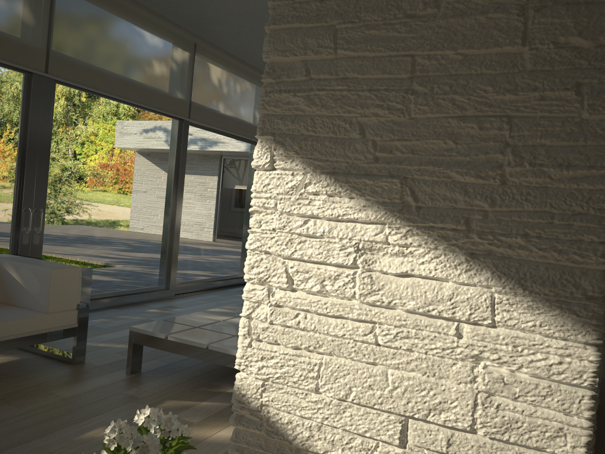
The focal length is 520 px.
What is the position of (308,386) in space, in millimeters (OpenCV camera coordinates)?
(12, 341, 1077)

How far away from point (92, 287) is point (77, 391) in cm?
226

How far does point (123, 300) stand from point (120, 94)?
2.08m

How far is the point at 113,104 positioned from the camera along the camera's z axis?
16.8 ft

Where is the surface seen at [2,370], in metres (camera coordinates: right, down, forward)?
(-1.84, 0.92, 3.21)

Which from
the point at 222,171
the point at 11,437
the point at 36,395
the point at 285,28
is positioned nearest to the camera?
the point at 285,28

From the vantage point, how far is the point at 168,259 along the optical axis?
238 inches

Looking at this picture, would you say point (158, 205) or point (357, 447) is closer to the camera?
point (357, 447)

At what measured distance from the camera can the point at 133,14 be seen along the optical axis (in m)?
5.18

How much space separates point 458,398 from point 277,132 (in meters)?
0.64

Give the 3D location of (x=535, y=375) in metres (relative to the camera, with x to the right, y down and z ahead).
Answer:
(0.40, 0.26, 0.89)

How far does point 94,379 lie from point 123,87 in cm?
303

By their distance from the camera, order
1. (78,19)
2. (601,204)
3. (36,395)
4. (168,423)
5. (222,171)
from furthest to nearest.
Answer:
(222,171) → (78,19) → (36,395) → (168,423) → (601,204)

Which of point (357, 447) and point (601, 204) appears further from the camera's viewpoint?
point (357, 447)

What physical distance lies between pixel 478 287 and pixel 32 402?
2.67 meters

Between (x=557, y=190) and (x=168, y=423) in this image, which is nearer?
(x=557, y=190)

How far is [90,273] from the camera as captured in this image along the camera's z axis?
11.4 ft

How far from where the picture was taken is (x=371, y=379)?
1017mm

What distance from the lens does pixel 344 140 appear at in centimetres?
106

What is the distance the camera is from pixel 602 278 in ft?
2.81

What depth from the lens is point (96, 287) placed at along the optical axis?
5.13 meters

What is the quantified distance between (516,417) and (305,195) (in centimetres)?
57

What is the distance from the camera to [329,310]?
106cm
